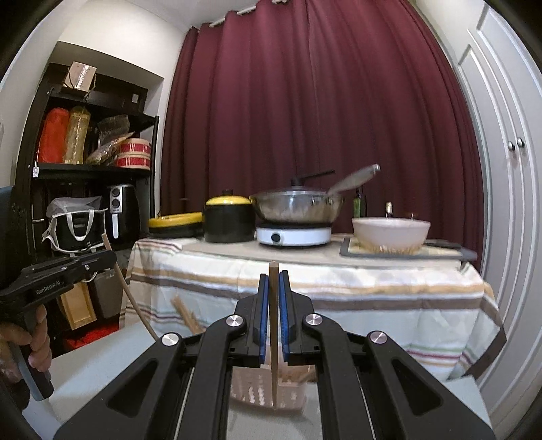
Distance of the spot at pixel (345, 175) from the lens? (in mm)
890 millimeters.
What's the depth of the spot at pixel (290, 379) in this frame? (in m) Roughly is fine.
0.27 meters.
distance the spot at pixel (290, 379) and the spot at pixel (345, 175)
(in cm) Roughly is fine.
85 centimeters.
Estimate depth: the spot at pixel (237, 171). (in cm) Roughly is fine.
111 centimeters.
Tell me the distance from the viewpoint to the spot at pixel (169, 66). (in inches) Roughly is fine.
41 inches.
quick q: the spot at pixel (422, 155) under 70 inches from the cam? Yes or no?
Yes.
